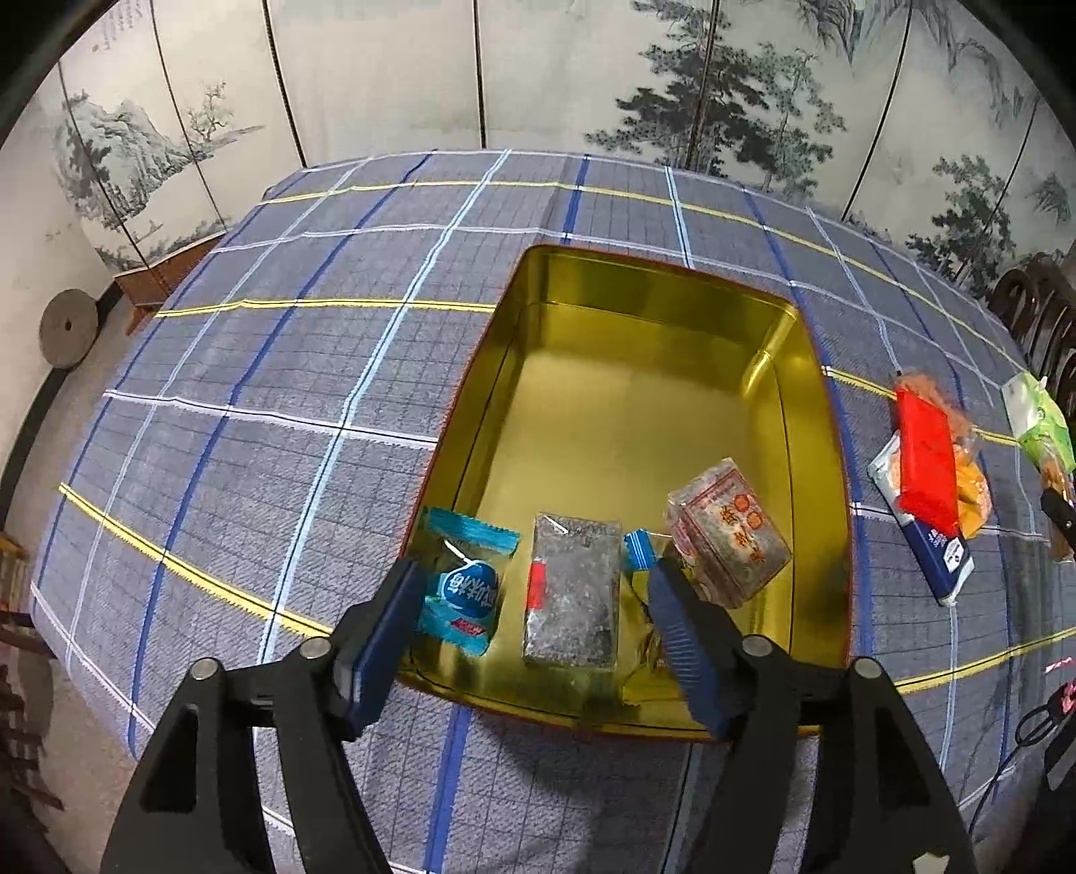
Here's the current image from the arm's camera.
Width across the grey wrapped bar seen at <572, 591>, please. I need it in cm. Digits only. 3.5
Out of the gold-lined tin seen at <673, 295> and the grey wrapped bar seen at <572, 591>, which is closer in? grey wrapped bar
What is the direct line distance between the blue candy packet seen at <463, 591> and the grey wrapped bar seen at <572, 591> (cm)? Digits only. 4.1
